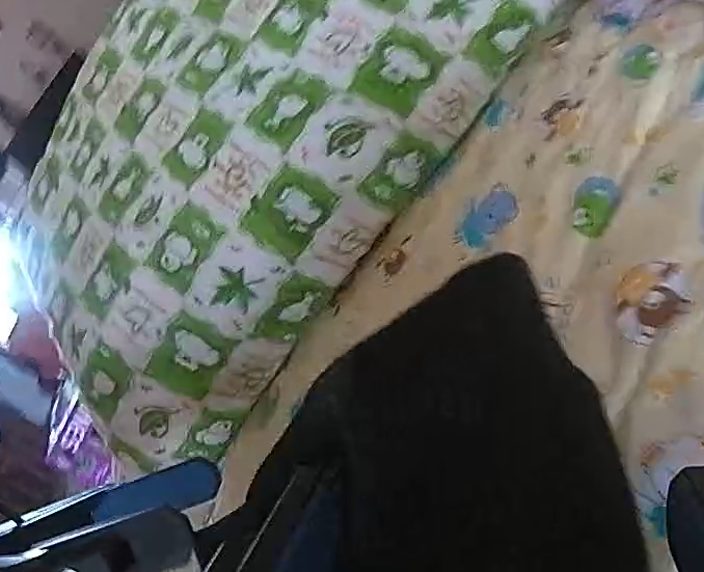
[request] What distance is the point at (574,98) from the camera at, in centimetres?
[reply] Maybe 27.2 cm.
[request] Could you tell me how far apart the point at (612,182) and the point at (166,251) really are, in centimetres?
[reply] I get 23.7 cm.
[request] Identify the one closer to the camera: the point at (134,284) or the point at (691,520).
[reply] Closer: the point at (691,520)
